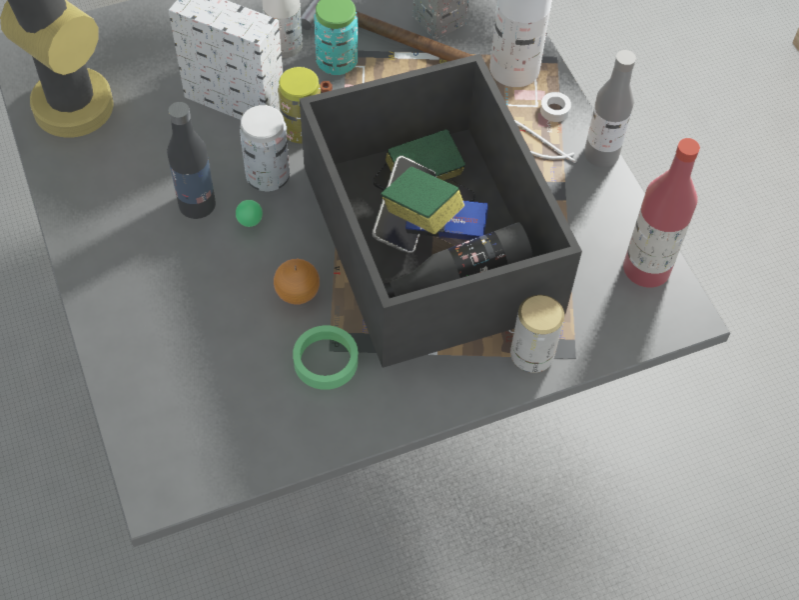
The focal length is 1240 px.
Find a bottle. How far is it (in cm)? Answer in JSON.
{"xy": [189, 165], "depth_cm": 187.3}
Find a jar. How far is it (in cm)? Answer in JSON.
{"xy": [336, 36], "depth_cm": 207.0}
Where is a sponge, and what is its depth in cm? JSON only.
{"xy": [431, 154], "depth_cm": 200.4}
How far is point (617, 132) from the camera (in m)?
1.989
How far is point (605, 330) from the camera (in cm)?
189.4
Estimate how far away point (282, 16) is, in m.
2.092
